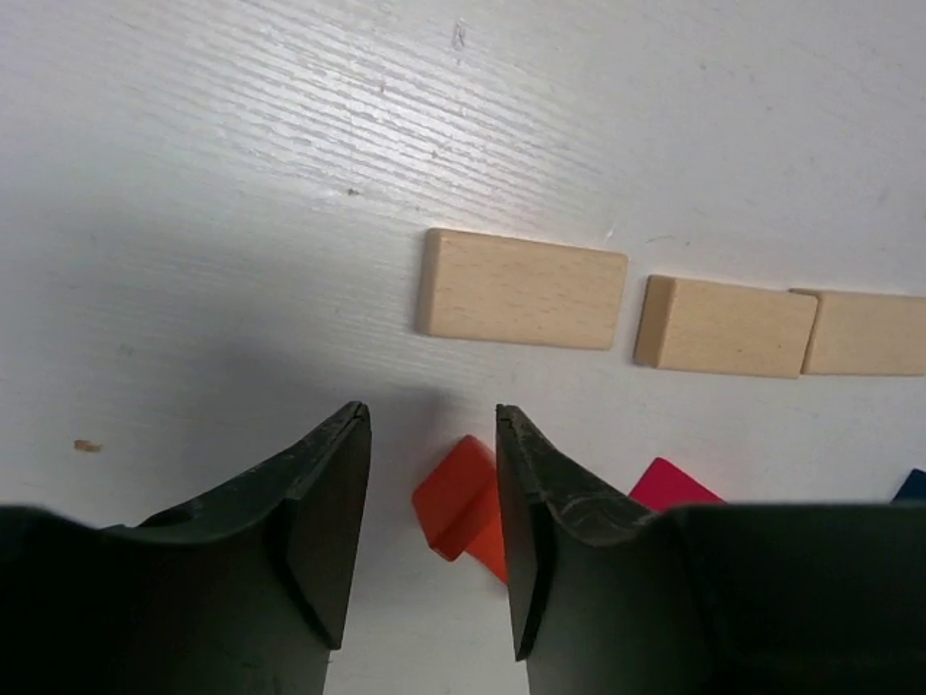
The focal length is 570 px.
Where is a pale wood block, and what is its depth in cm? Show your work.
Position in the image: (489, 288)
Edge pixels: (423, 280), (618, 305)
Span in the image = sqrt((618 - 423)^2 + (305 - 280)^2) = 197 px
Actual span ≈ 6.0 cm
Distance = focal length * actual span / span in the image = 570 * 6.0 / 197 = 17.4 cm
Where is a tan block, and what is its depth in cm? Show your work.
Position in the image: (865, 333)
Edge pixels: (859, 293), (859, 374)
Span in the image = 374 - 293 = 81 px
Actual span ≈ 3.0 cm
Distance = focal length * actual span / span in the image = 570 * 3.0 / 81 = 21.1 cm
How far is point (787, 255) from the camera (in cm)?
20.1
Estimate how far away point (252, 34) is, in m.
0.143
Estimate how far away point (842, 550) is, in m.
0.032
